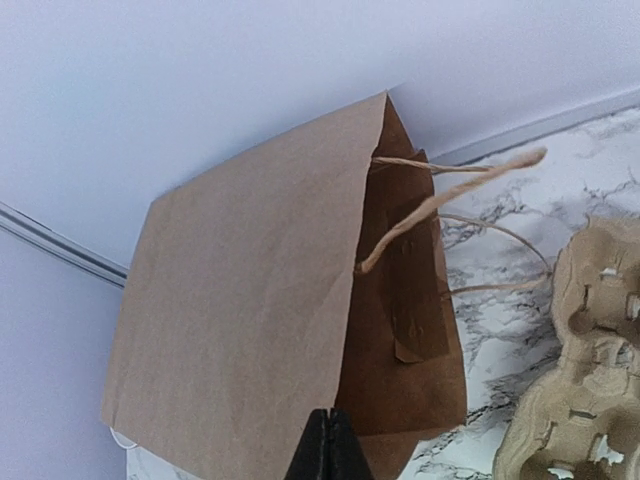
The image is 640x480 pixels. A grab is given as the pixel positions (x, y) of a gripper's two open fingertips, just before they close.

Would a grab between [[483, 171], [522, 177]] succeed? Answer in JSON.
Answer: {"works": false, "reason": "finger_hits_object"}

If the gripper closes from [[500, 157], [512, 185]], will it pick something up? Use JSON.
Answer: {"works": true}

